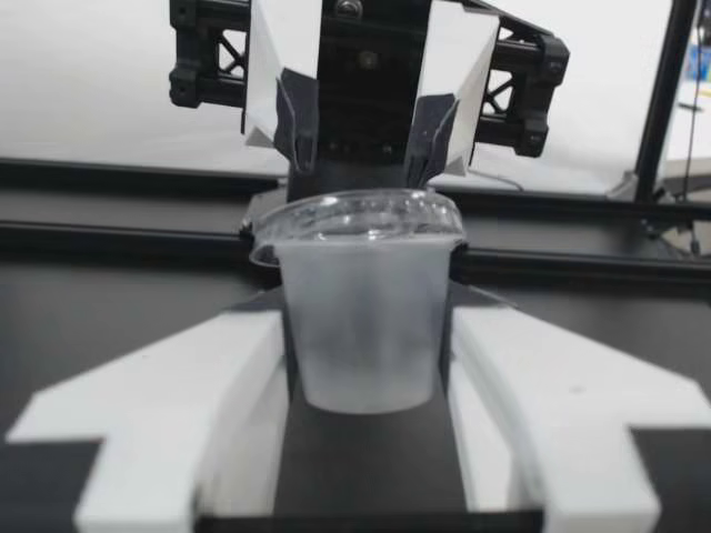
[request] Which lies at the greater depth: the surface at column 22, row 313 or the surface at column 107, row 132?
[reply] The surface at column 107, row 132
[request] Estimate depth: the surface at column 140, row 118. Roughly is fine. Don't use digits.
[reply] Eight hundred forty-seven millimetres
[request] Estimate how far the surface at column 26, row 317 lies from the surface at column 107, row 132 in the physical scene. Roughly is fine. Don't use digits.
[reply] Four hundred seventeen millimetres
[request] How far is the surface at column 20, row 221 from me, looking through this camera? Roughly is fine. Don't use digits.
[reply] Five hundred ninety-one millimetres
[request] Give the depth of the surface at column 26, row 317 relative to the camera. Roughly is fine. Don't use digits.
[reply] Four hundred eighty millimetres
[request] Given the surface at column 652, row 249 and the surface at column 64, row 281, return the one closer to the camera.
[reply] The surface at column 64, row 281
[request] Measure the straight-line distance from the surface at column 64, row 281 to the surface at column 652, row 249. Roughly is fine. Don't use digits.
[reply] Five hundred eighteen millimetres
